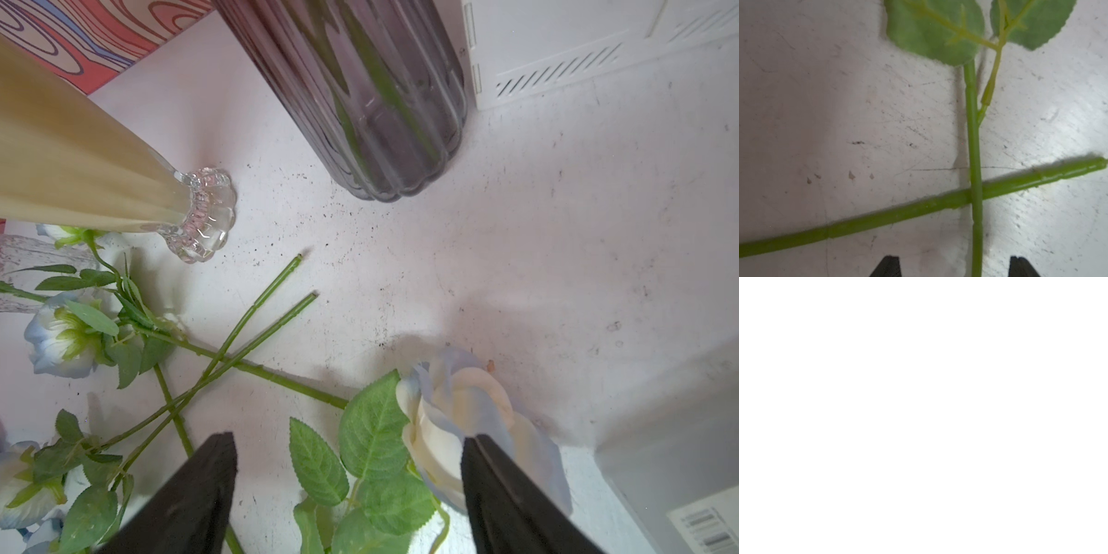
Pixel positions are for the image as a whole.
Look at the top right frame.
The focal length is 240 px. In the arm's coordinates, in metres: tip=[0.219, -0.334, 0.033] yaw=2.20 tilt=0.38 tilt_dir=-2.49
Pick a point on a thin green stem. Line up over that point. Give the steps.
Thin green stem: at (973, 146)
Spot straight below the gripper: (953, 241)
Error right in the picture ≈ 0.010 m
Error up in the picture ≈ 0.044 m
Picture right, in the arm's axes = (cos(yaw), sin(yaw)) = (cos(2.20), sin(2.20)) = (-0.589, 0.808)
Picture up, in the arm's axes = (-sin(yaw), cos(yaw)) = (-0.808, -0.589)
Move = error right · picture right + error up · picture up = 0.010 · (-0.589, 0.808) + 0.044 · (-0.808, -0.589) = (-0.041, -0.018) m
New position = tip + move = (0.219, -0.334) + (-0.041, -0.018) = (0.178, -0.352) m
Length of the move = √((-0.041)² + (-0.018)²) = 0.045 m
Lined up already (within 0.02 m)? 0.045 ≥ 0.02, so no
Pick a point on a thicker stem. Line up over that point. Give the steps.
Thicker stem: at (829, 230)
Spot straight below the gripper: (953, 241)
Error right in the picture ≈ -0.058 m
Error up in the picture ≈ 0.007 m
Picture right, in the arm's axes = (cos(yaw), sin(yaw)) = (cos(2.20), sin(2.20)) = (-0.589, 0.808)
Picture up, in the arm's axes = (-sin(yaw), cos(yaw)) = (-0.808, -0.589)
Move = error right · picture right + error up · picture up = -0.058 · (-0.589, 0.808) + 0.007 · (-0.808, -0.589) = (0.029, -0.051) m
New position = tip + move = (0.219, -0.334) + (0.029, -0.051) = (0.248, -0.385) m
Length of the move = √(0.029² + (-0.051)²) = 0.059 m
Lined up already (within 0.02 m)? 0.059 ≥ 0.02, so no
